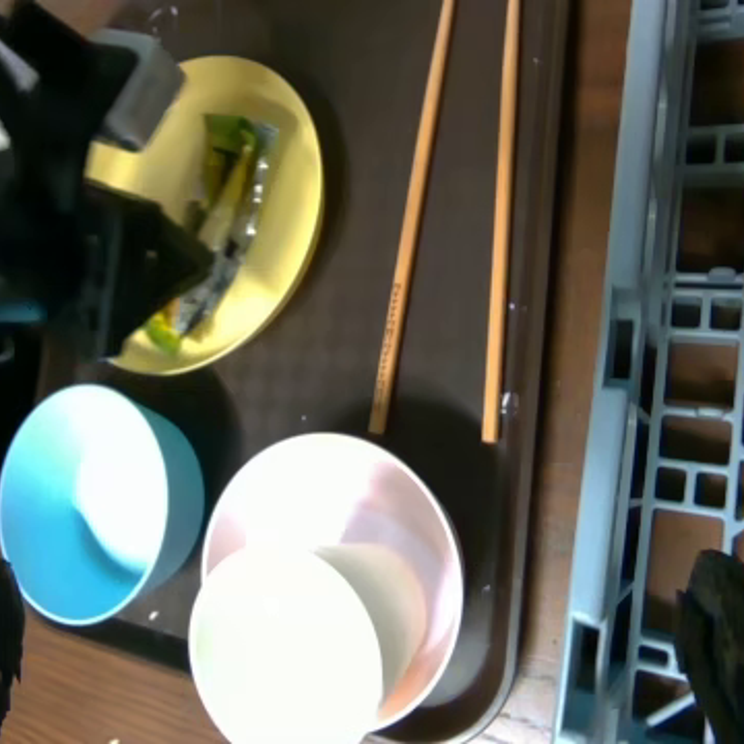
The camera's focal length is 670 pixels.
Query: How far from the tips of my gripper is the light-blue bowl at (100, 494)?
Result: 329 millimetres.
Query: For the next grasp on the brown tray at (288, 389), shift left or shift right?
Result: Left.
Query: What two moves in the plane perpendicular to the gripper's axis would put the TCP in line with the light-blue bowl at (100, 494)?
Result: Left: 141 millimetres and down: 158 millimetres.
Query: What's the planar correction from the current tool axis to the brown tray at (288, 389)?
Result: Left: 28 millimetres and down: 84 millimetres.
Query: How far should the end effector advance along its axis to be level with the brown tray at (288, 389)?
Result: 241 millimetres.
